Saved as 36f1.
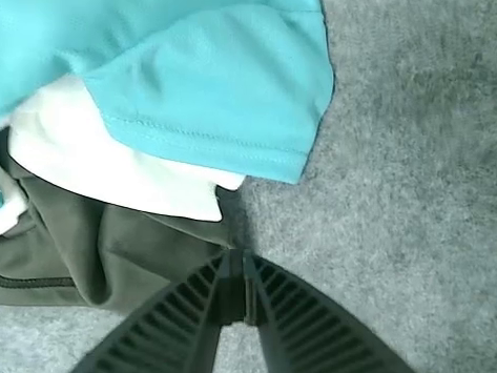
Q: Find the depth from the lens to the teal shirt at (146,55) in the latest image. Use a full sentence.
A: The range from the camera to the teal shirt at (146,55) in the latest image is 7.6 in.
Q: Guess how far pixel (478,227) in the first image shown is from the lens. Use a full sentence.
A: Along the camera's viewing axis, pixel (478,227) in the first image shown is 9.7 in out.
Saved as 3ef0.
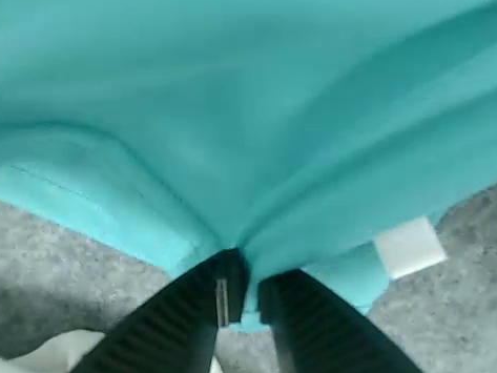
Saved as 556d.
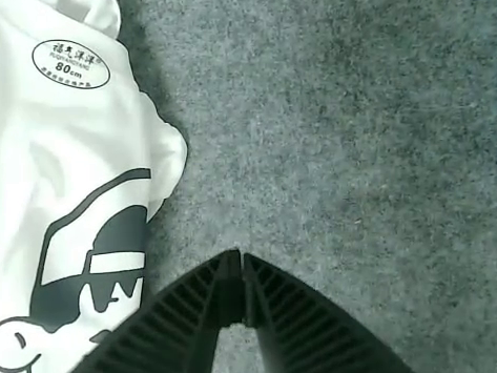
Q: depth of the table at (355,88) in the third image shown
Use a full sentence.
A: The z-distance from the camera to the table at (355,88) in the third image shown is 9.7 in.
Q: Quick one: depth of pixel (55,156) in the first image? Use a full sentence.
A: The distance between the camera and pixel (55,156) in the first image comes out to 9.1 in.
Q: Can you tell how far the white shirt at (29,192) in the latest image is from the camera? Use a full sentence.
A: The white shirt at (29,192) in the latest image is at a depth of 7.5 in.
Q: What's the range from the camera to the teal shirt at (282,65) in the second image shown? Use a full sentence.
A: The estimated depth of the teal shirt at (282,65) in the second image shown from the camera is 4.5 in.
